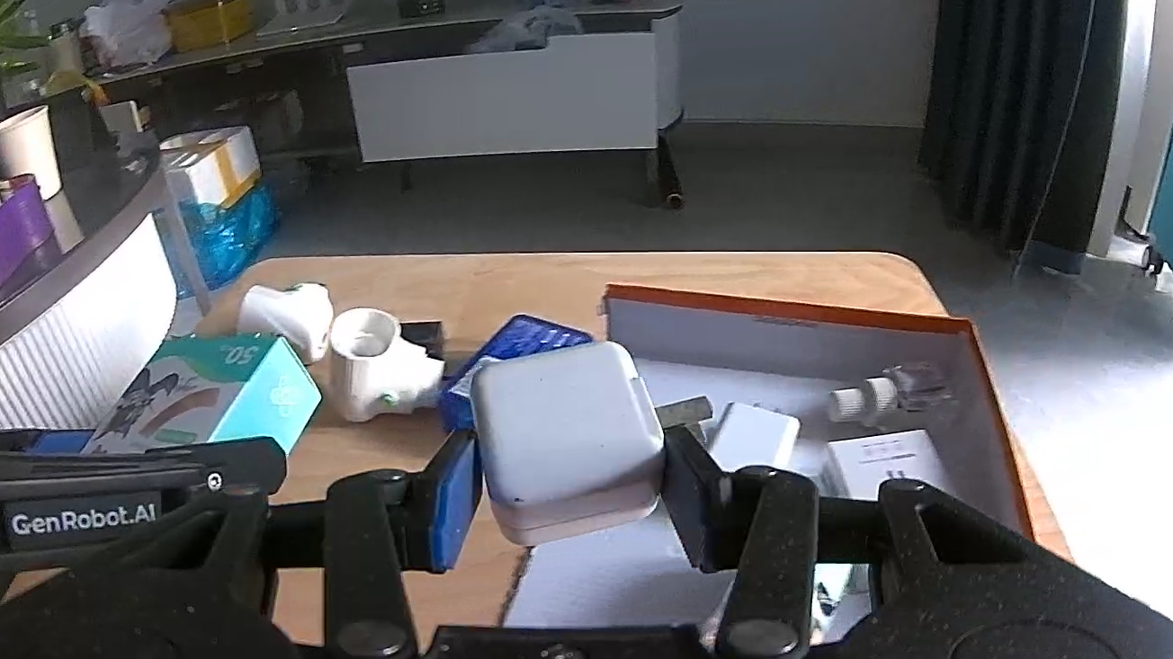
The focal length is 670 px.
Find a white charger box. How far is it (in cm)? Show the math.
Location: (569, 433)
Edges: (553, 352), (588, 533)
Size in pixels = sqrt((588 - 553)**2 + (533 - 352)**2) = 184 px
Physical size ~ 3.8 cm
Distance = focal length * physical size / size in pixels = 670 * 3.8 / 184 = 13.8 cm
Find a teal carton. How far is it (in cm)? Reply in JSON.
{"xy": [239, 385], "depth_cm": 18.8}
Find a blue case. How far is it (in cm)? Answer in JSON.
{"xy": [540, 333], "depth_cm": 39.4}
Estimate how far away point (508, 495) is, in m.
0.119
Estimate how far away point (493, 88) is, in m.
1.198
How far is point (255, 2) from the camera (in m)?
1.497
